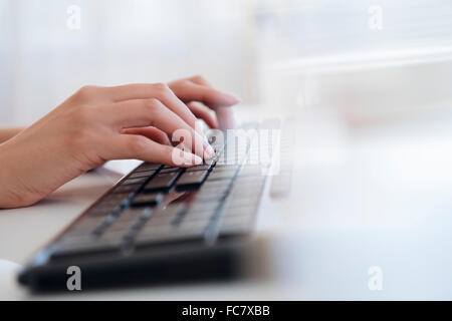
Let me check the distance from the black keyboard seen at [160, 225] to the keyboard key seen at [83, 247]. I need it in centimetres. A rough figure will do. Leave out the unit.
5
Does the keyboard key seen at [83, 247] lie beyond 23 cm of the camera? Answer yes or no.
Yes.
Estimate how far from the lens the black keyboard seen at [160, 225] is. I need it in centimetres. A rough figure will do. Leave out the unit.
45
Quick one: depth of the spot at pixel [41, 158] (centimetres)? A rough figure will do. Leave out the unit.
64
